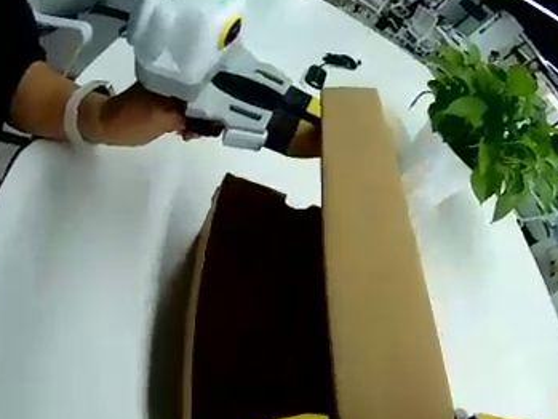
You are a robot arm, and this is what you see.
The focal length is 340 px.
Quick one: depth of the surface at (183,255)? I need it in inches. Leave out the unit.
13.4

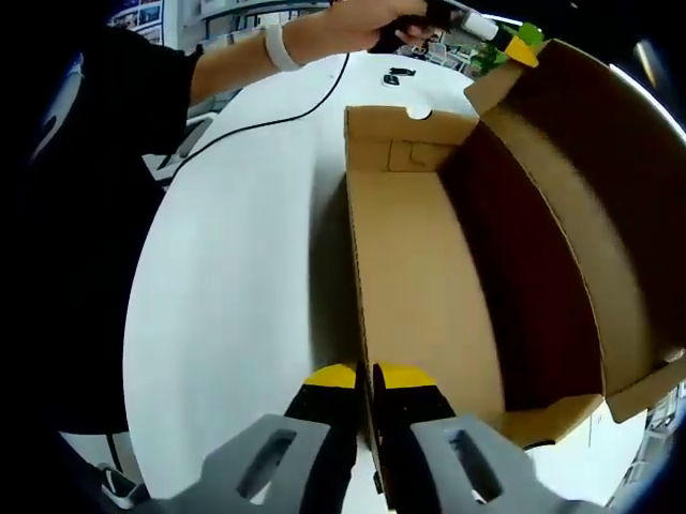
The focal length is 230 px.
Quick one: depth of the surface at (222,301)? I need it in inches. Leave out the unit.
6.7

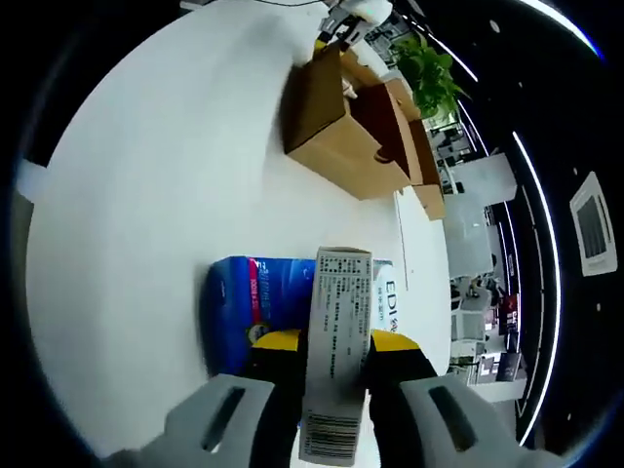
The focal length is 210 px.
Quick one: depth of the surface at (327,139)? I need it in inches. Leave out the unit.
7.9

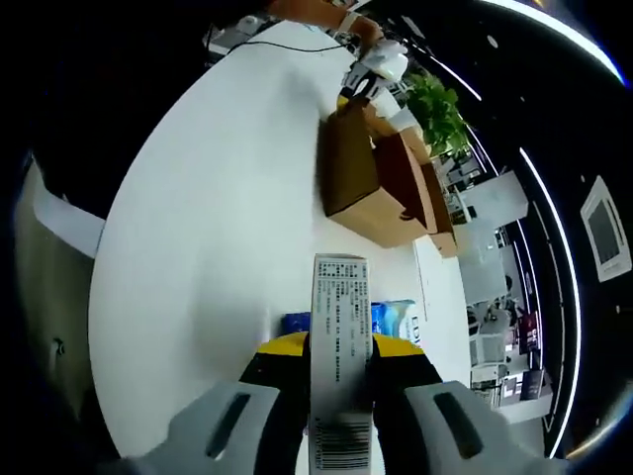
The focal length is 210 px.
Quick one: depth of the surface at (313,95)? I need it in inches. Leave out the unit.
15.9

